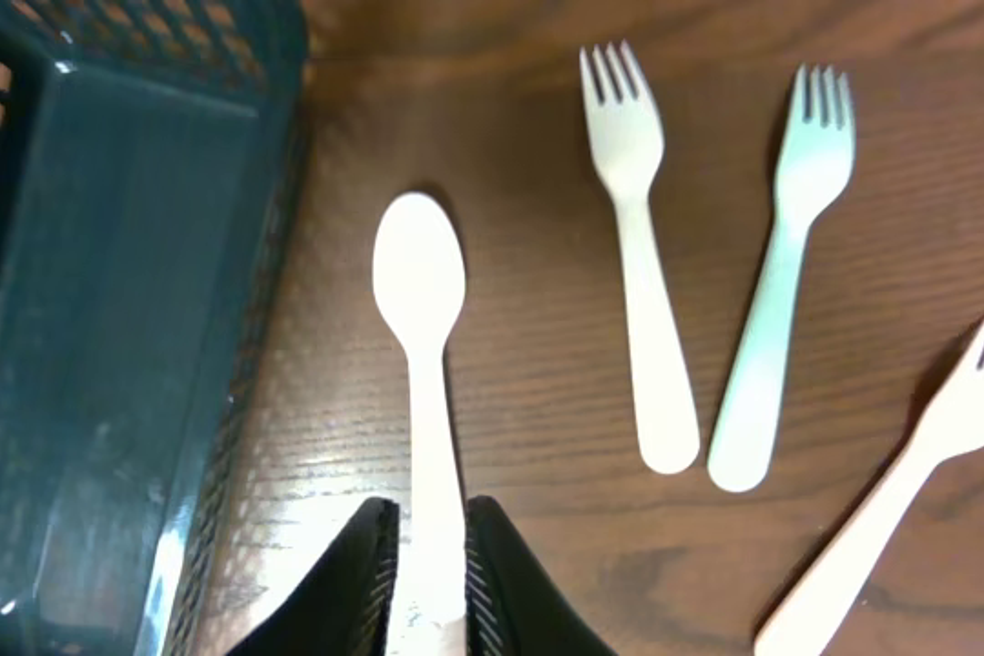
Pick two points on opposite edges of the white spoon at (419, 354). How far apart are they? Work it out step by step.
Real size ≈ 16.0 cm
Edges: (418, 193), (421, 613)
Size in pixels = √((421 − 418)² + (613 − 193)²) = 420 px
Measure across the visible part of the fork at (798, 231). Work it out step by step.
Real size ≈ 15.8 cm
Edges: (740, 491), (834, 75)
Size in pixels = √((834 − 740)² + (491 − 75)²) = 426 px
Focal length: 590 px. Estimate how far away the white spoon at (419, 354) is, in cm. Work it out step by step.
Distance = focal length × real size ÷ size in pixels = 590 × 16.0 ÷ 420 = 22.5 cm
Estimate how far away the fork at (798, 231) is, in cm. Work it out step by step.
Distance = focal length × real size ÷ size in pixels = 590 × 15.8 ÷ 426 = 21.9 cm
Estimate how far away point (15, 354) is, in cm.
22.2
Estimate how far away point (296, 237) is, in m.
0.22
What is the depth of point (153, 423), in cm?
22.4
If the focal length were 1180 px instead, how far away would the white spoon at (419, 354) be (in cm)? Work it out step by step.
Distance = focal length × real size ÷ size in pixels = 1180 × 16.0 ÷ 420 = 45.0 cm
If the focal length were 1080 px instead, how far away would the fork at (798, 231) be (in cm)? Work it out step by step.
Distance = focal length × real size ÷ size in pixels = 1080 × 15.8 ÷ 426 = 40.1 cm
